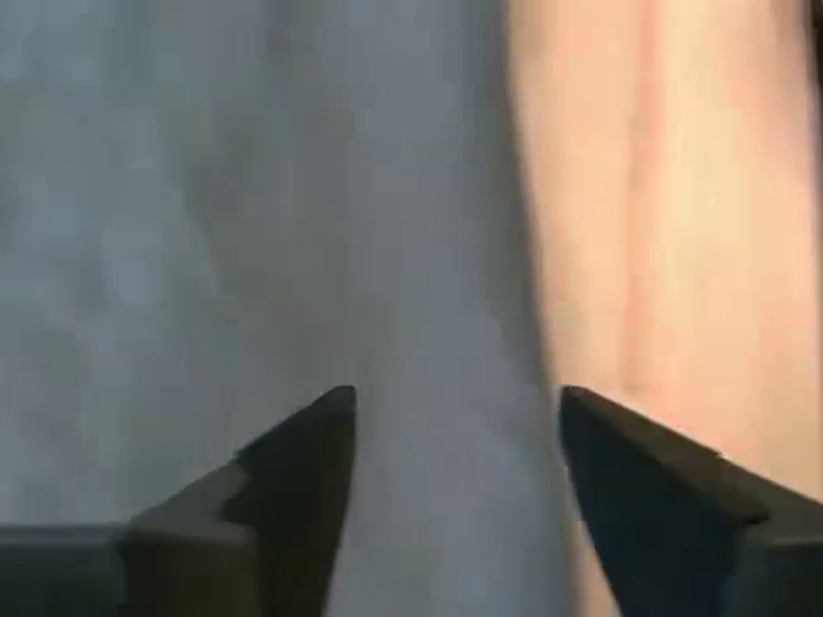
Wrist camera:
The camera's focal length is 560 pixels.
Input: Are the gripper and the cloth @ (191, 225) aligned to within 40 mm?
1: Yes
2: No
Output: 2
Input: How far does the camera sit from the cloth @ (191, 225)?
1: 386 mm
2: 50 mm
3: 99 mm
4: 195 mm
Output: 4
